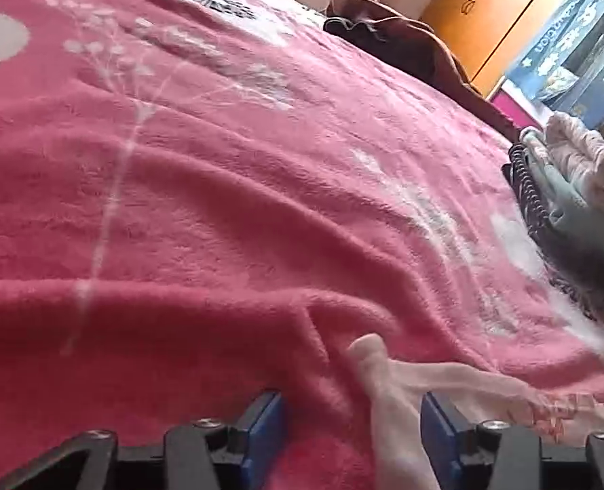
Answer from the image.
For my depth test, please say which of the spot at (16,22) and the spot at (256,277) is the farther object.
spot at (16,22)
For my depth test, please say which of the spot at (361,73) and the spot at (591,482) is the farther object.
spot at (361,73)
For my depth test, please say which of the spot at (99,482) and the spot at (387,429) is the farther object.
spot at (387,429)
